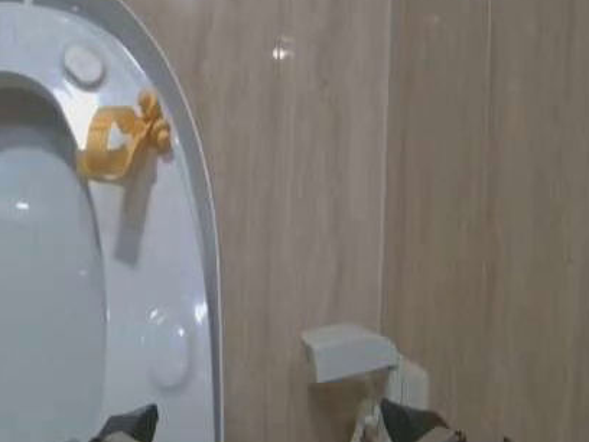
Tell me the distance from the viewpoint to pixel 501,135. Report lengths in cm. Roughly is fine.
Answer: 54 centimetres.
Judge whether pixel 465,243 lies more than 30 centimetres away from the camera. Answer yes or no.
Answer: Yes.
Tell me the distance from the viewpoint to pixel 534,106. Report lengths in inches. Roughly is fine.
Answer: 19 inches.
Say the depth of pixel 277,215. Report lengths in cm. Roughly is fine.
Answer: 66 centimetres.
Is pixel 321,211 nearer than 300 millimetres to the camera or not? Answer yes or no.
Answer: No.
